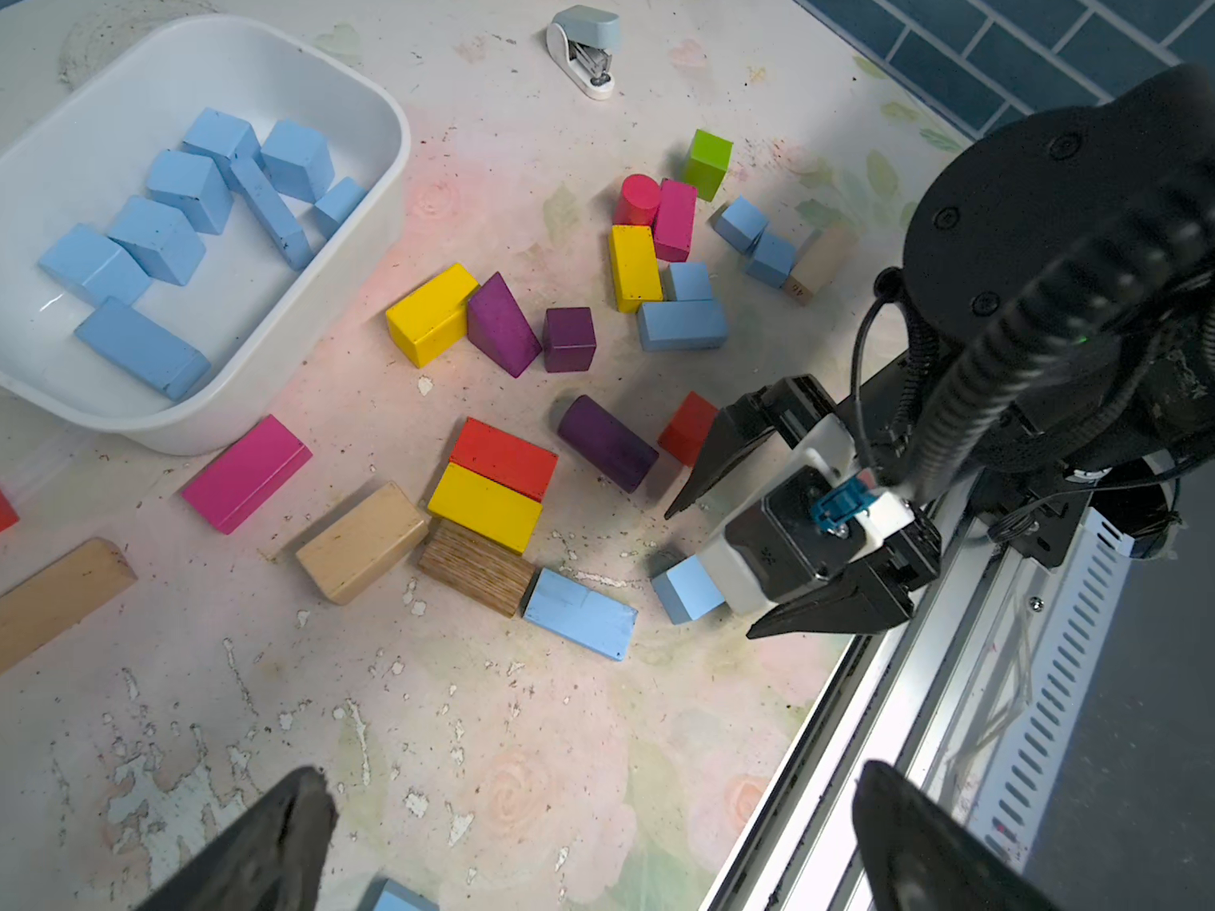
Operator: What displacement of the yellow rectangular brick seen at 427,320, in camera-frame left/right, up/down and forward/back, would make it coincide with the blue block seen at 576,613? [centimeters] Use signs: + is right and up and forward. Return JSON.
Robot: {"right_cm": 9.1, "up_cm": -15.8, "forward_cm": -2.4}
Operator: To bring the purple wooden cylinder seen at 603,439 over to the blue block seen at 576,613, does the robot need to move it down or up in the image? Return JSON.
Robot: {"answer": "down"}
